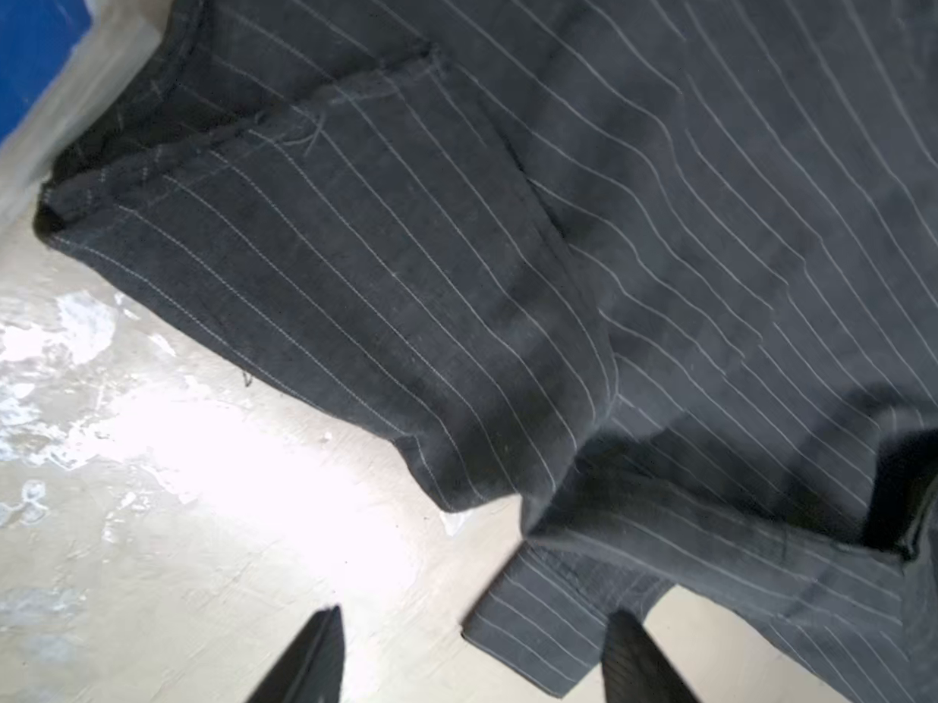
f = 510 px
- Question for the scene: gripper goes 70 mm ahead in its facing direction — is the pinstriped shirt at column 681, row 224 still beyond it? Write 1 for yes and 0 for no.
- 1
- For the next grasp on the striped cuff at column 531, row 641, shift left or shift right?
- right
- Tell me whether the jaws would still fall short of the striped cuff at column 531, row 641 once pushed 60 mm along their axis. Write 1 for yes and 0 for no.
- 1
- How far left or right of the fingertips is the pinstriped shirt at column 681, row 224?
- 88 mm right
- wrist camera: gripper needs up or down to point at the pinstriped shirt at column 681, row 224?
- up
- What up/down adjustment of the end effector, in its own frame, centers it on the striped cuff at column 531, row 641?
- 166 mm down
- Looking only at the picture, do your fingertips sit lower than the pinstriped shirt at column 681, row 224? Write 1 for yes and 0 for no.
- 1
